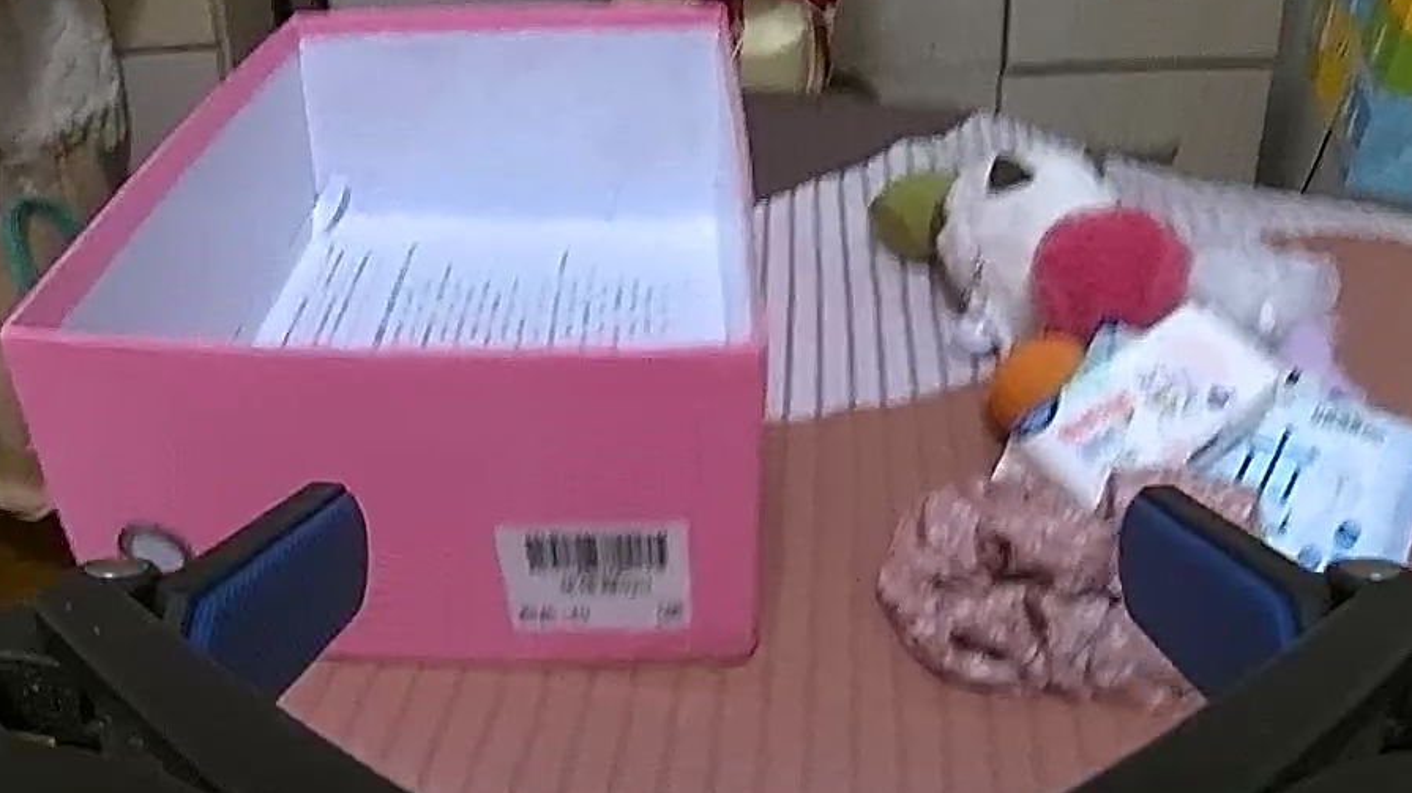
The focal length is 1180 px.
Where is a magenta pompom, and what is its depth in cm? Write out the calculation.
Location: (1116, 262)
Endpoints: (1030, 287), (1190, 255)
Span in pixels = sqrt((1190 - 1030)^2 + (287 - 255)^2) = 163 px
Actual span ≈ 6.0 cm
Depth = focal length * actual span / span in pixels = 1180 * 6.0 / 163 = 43.4 cm
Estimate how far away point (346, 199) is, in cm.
55.6
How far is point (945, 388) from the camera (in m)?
0.451
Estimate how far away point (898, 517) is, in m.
0.379
